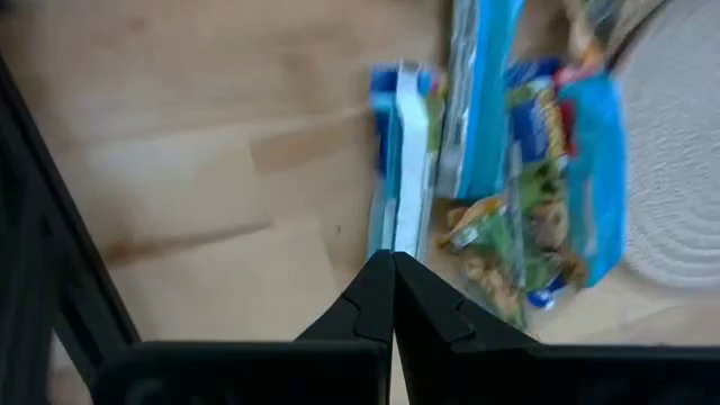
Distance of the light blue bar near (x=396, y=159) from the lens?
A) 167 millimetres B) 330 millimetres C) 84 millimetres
A
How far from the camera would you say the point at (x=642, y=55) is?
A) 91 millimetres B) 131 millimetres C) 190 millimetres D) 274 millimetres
C
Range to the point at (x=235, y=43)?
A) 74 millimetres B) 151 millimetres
B
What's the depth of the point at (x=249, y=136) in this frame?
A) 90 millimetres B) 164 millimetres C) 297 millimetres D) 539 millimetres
B
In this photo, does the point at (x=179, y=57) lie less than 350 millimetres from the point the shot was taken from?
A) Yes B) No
A
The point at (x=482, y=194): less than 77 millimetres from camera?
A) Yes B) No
B
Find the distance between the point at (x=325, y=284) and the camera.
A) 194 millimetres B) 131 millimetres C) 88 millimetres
A
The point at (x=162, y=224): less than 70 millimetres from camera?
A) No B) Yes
A
